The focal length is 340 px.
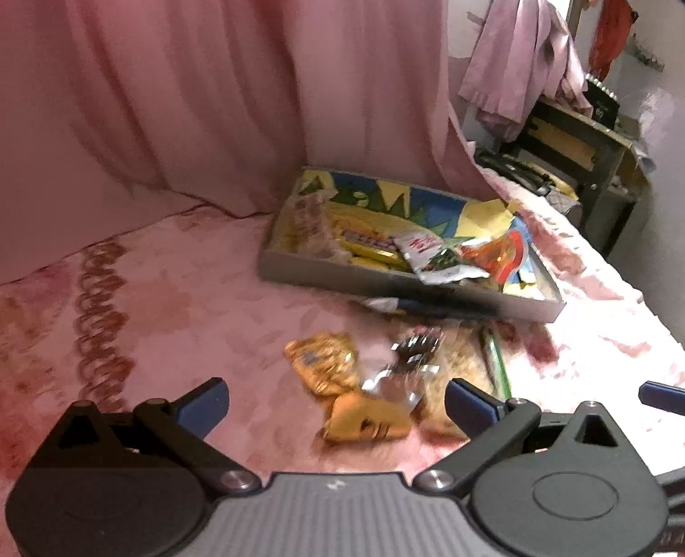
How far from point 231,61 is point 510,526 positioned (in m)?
0.520

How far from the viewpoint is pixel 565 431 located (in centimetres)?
6.8

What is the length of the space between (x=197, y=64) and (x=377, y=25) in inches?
10.75

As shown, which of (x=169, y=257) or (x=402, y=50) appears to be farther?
(x=402, y=50)

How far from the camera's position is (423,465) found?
0.217m

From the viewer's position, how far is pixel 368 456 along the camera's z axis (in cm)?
21.6

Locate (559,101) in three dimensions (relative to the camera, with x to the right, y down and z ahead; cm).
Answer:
(61.1, -51.1, 71.5)

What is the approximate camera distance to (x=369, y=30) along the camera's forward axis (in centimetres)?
41.5

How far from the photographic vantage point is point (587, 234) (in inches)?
63.03

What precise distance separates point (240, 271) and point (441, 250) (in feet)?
0.704

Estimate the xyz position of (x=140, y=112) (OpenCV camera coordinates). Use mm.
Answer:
(-249, -211, 331)

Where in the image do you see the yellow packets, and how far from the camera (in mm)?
(335, 384), 250 mm

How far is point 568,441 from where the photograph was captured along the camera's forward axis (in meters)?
0.063

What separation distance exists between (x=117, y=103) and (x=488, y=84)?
0.813 metres

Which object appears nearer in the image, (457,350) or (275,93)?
(457,350)

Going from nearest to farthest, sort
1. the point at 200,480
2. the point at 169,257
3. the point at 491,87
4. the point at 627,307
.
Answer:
the point at 200,480, the point at 169,257, the point at 627,307, the point at 491,87

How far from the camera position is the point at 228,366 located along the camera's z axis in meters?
0.248

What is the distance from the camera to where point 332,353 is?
272mm
